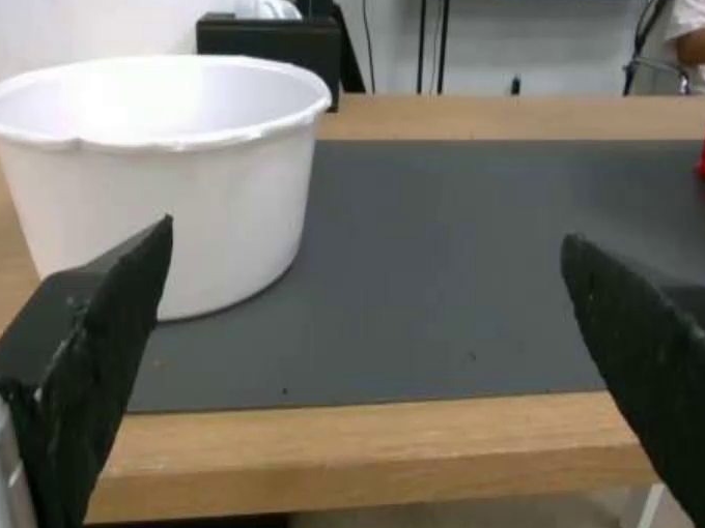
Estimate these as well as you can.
Roughly how far is point (485, 39) from point (353, 491) in the actual scene? (Unit: feet) Tell me briefly.
Answer: From point (485, 39) to point (353, 491) it is 10.3 ft.
Roughly how far is point (665, 511) from point (415, 523) in the actual scene? (Unit: feet) Tell me briefly.
Answer: From point (665, 511) to point (415, 523) it is 2.1 ft.
Roughly how far is point (656, 24) from point (600, 527) in the actual scene? (Unit: feet) Tell me briefly.
Answer: From point (656, 24) to point (600, 527) it is 5.4 ft.
